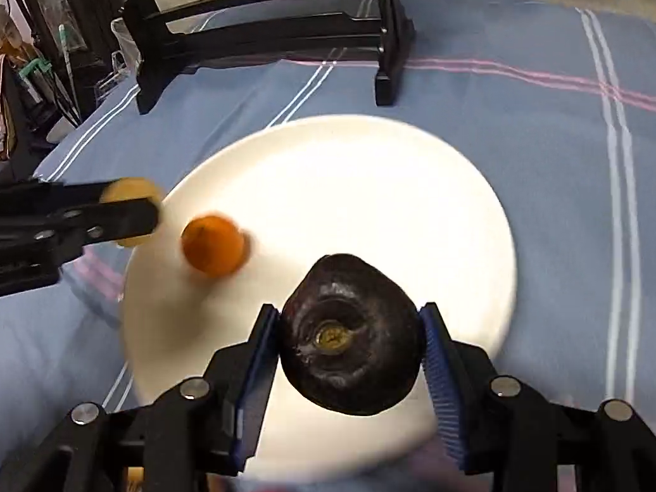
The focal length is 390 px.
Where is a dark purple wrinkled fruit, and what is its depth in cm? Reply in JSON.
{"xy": [350, 349], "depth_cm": 10.2}
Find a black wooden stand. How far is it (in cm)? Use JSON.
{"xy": [263, 30], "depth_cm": 41.9}
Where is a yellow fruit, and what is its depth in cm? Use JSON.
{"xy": [134, 190], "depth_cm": 17.5}
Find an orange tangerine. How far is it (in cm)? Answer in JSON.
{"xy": [213, 243], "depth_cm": 24.5}
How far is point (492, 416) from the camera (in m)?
0.067
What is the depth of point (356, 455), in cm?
15.1
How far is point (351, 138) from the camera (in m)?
0.298
